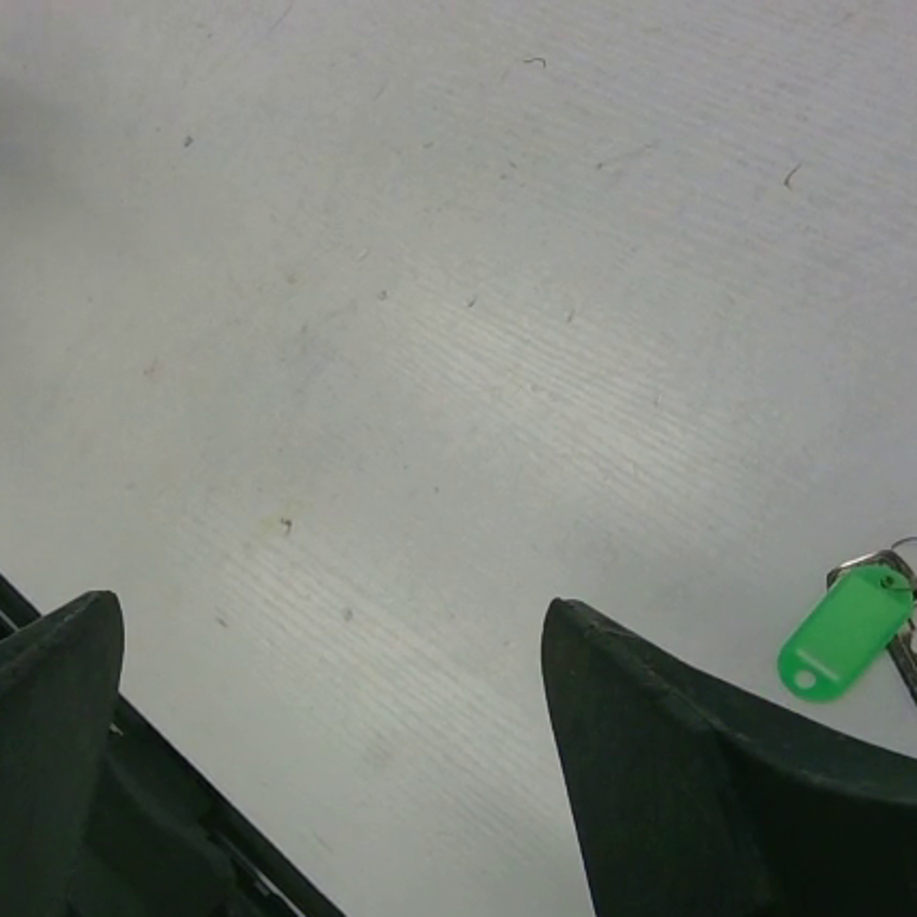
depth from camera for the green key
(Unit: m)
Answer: 0.264
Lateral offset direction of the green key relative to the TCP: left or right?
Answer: right
